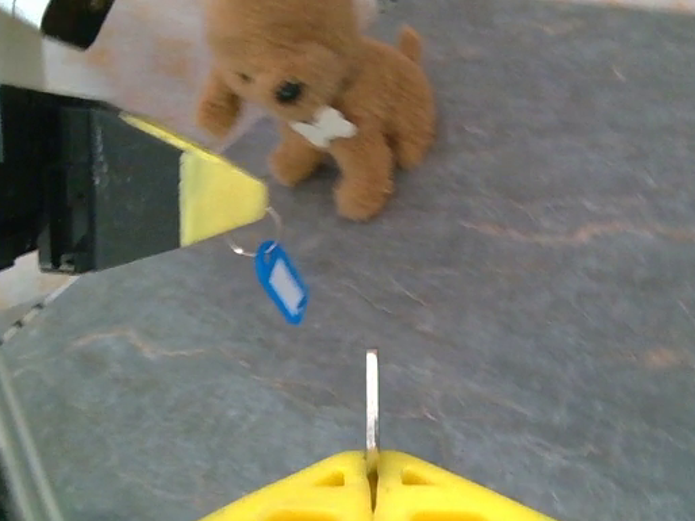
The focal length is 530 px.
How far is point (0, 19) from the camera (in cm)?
18.3
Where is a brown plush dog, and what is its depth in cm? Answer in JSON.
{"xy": [325, 88], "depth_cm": 39.3}
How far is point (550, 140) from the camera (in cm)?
47.0
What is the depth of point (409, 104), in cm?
49.2
